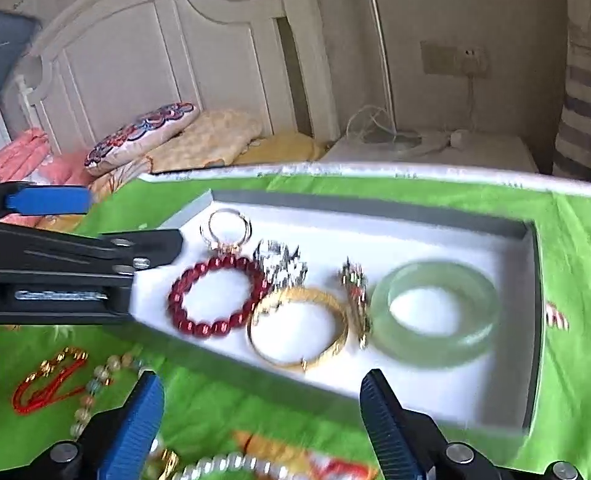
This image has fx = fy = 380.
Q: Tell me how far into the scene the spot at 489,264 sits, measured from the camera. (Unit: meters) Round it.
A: 0.24m
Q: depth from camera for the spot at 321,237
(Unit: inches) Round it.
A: 12in
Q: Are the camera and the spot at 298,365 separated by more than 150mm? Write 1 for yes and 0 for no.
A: 1
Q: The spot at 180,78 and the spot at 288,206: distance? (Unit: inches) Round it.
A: 41in
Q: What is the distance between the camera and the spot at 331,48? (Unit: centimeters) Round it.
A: 97cm
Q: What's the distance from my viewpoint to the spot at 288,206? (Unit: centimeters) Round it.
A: 33cm
